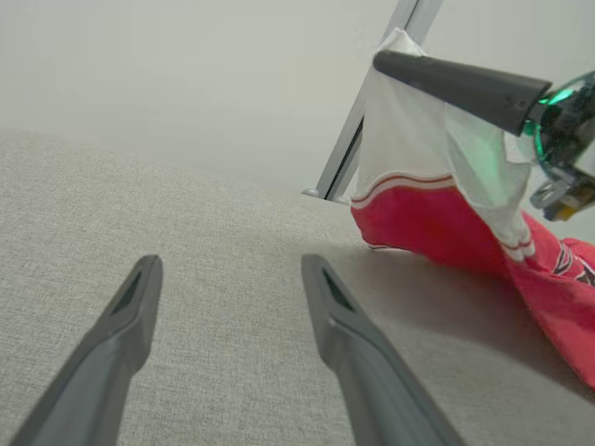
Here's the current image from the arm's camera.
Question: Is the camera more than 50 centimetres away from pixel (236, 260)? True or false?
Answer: False

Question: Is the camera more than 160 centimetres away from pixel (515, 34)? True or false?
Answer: False

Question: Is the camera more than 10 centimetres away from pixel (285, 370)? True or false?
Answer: True

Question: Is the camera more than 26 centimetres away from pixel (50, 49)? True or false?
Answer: True

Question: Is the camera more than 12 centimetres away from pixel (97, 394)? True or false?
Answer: False

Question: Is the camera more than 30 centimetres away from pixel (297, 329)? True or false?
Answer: False

